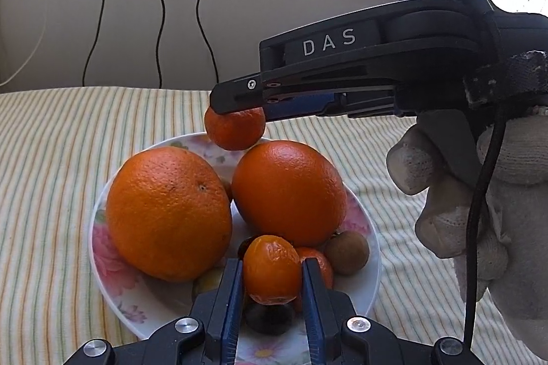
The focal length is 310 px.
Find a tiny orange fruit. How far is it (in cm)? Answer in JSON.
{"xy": [271, 262], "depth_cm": 11.1}
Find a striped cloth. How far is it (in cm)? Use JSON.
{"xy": [25, 146], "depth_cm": 21.0}
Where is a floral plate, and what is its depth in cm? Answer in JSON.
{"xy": [144, 303], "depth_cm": 13.7}
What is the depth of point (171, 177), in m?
0.139
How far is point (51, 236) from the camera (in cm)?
16.8
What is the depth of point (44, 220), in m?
0.174
